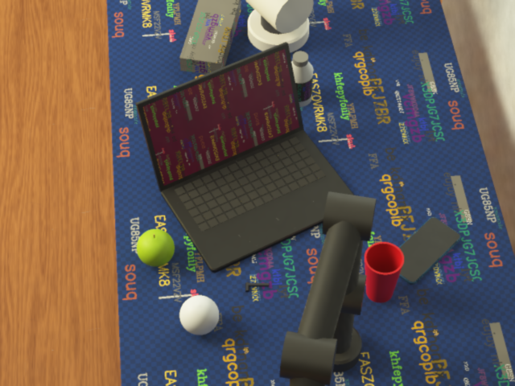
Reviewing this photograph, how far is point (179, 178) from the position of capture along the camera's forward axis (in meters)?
2.198

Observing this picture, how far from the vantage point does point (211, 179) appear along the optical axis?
7.244 ft

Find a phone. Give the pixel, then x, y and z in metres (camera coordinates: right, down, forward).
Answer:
(426,248), at (0.304, 0.100, 2.115)

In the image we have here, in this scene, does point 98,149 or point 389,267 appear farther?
point 98,149

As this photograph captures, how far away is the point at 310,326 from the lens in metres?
1.616

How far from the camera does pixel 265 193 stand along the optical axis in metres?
2.188

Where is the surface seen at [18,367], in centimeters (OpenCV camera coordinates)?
(-57.3, 41.8, 282.8)

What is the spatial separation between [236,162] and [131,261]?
0.949 ft

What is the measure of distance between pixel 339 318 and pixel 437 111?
2.063ft

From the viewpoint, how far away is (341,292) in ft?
5.403

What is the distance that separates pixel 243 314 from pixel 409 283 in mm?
299

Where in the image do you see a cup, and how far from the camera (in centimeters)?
(382, 270), 205.7 centimeters

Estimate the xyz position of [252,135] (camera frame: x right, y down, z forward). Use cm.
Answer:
(-1.0, -10.9, 223.3)

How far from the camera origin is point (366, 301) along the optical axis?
6.745 ft

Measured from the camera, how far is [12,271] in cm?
299.8

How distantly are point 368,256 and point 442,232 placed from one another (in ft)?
0.654

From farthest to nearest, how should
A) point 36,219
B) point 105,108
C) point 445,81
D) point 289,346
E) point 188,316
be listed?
point 105,108, point 36,219, point 445,81, point 188,316, point 289,346

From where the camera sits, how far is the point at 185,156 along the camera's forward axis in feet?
7.164

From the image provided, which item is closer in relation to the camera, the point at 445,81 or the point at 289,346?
the point at 289,346
